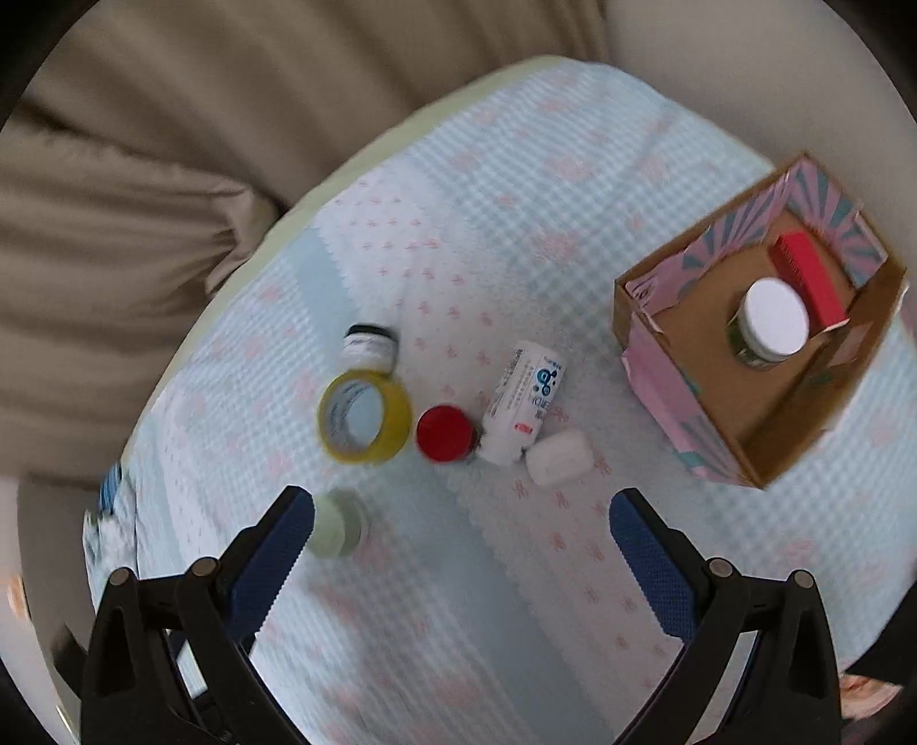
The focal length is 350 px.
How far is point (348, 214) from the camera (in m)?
0.464
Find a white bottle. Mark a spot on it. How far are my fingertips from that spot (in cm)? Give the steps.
Where the fingertips would meet: pixel (463, 487), depth ≈ 12.9 cm
White bottle: pixel (514, 417), depth ≈ 28.3 cm
Forward = object depth - fingertip depth = 28.3 - 12.9 = 15.4 cm
Right of the fingertips ≈ 4.3 cm
Down from the fingertips ≈ -1.5 cm
Straight-line distance = sqrt(forward^2 + right^2 + down^2) = sqrt(15.4^2 + 4.3^2 + (-1.5)^2) = 16.1 cm
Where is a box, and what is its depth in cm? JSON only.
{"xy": [737, 423], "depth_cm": 23.6}
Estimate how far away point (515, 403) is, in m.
0.285
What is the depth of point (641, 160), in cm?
31.8
